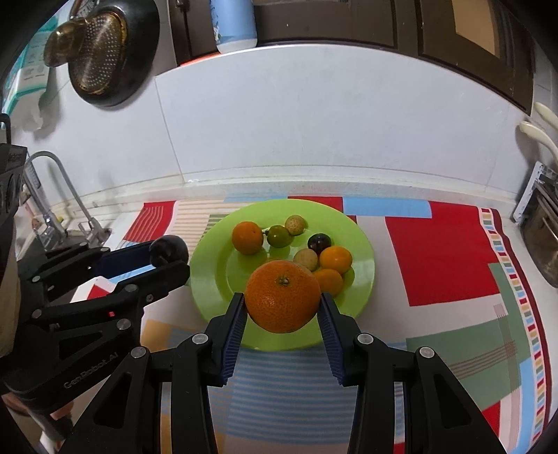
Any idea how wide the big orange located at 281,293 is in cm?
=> 3.9cm
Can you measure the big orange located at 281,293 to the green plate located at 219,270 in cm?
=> 16.6cm
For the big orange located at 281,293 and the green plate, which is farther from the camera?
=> The green plate
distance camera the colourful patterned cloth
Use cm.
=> 20.5cm
